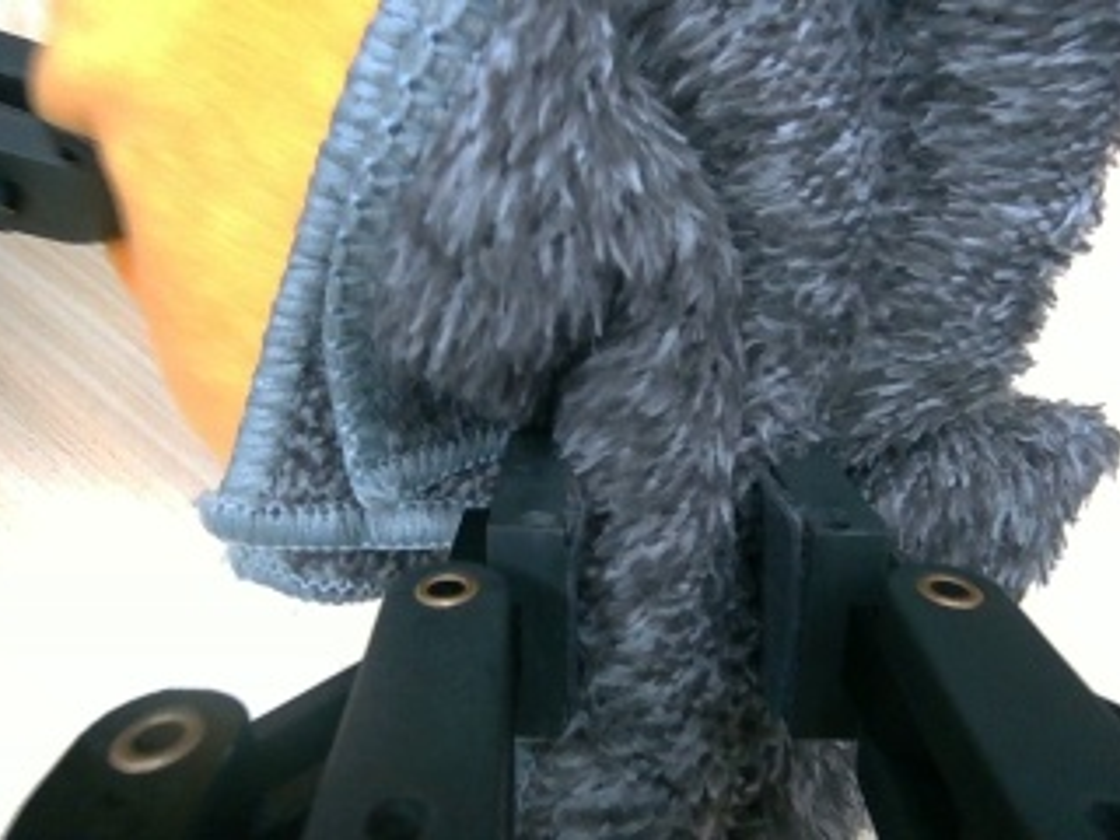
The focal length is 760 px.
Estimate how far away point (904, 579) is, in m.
0.07
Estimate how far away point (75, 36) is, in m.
0.12
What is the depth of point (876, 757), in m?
0.07
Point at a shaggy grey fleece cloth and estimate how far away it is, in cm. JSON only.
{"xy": [698, 225], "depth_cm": 7.8}
